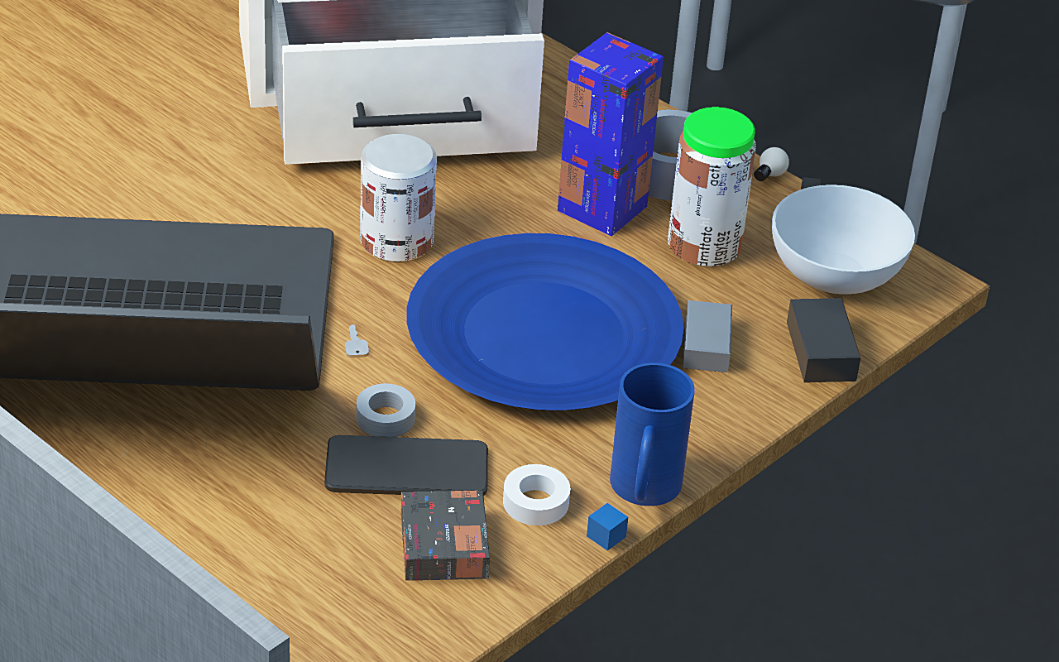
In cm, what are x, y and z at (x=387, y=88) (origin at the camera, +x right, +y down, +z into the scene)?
(-14.5, -24.7, 244.4)

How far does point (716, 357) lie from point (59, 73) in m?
0.829

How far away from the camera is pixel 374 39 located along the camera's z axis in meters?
2.587

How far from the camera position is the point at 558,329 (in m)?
2.324

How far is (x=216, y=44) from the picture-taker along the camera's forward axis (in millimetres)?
2681

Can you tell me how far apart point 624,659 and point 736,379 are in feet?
2.684

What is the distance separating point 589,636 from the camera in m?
3.042

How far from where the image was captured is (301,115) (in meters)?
2.447

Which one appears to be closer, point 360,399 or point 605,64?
point 360,399

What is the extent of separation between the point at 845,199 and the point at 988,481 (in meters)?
0.978

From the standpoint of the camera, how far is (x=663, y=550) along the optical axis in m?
3.168

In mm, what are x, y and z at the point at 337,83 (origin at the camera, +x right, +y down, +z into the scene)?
(-194, -250, 2430)

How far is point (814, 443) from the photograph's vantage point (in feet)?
10.986

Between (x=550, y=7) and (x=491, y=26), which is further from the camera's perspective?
(x=550, y=7)

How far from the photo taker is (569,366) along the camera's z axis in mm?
2282

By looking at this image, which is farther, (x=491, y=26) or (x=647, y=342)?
(x=491, y=26)

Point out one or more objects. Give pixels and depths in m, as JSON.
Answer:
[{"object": "jar", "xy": [711, 186], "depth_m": 2.349}, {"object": "bulb", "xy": [772, 164], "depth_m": 2.524}]

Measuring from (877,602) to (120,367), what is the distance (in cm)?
128.4
